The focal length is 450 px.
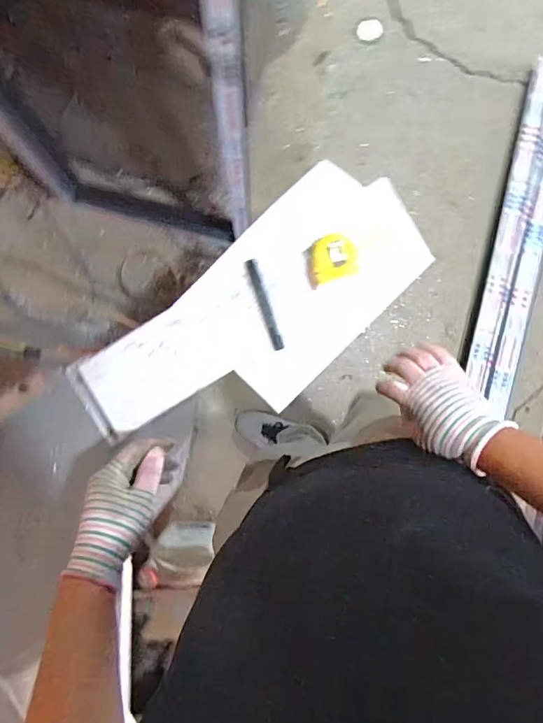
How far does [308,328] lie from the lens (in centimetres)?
61.5

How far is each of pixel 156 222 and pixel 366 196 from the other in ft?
3.279

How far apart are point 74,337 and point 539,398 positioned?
140.6cm

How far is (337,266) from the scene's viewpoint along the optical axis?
1.930 ft

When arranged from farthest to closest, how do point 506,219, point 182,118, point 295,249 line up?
1. point 506,219
2. point 182,118
3. point 295,249

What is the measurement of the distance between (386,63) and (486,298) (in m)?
0.756

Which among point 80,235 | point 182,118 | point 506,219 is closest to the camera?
point 182,118

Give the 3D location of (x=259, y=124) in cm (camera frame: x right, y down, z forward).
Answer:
(-3.4, -70.1, 134.1)

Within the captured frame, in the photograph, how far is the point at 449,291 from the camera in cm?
141.7

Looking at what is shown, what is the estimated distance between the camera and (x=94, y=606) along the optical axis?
0.415 m

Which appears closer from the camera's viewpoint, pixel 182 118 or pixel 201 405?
pixel 182 118

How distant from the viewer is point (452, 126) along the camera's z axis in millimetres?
1334

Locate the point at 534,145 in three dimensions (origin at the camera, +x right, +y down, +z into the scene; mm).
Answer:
(738, -605, 1274)

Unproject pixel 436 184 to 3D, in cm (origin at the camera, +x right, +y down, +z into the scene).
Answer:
(49.9, -53.7, 137.7)

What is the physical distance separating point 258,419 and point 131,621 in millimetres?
627

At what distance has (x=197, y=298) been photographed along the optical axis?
0.627 m

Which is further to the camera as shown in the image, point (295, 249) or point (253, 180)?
point (253, 180)

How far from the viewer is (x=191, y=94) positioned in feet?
3.568

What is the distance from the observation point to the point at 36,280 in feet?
4.398

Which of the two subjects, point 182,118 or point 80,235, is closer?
point 182,118

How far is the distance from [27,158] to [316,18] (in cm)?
93.8

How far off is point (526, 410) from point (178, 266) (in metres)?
1.155

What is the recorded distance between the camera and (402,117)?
1.344 metres
